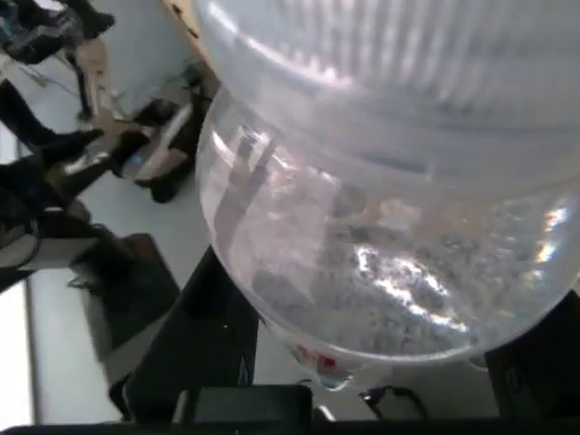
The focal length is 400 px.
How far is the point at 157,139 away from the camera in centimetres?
186.7

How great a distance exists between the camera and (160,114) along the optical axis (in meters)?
1.95

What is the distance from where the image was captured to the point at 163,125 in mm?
1910

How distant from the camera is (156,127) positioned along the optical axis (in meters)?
1.92

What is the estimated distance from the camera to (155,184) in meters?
1.95

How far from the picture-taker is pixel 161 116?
1946 millimetres
